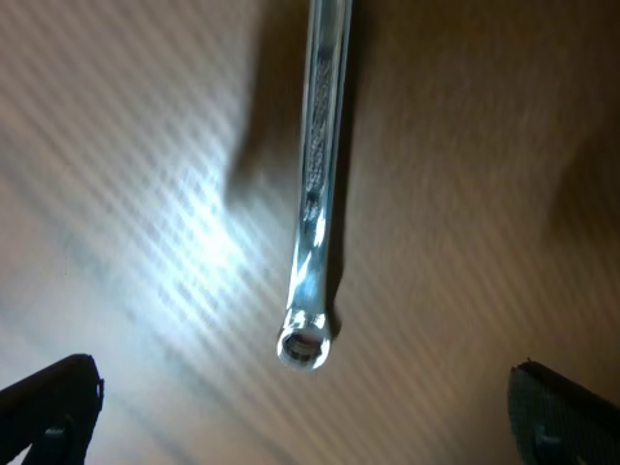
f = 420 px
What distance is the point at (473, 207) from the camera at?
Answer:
The point at (473, 207) sits about 0.127 m away.
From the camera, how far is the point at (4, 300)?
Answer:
It's roughly 0.162 m from the lens.
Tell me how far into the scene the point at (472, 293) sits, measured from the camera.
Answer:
Roughly 0.139 m.
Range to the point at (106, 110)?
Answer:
About 0.124 m from the camera.
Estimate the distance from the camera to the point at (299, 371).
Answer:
Depth: 0.162 m.
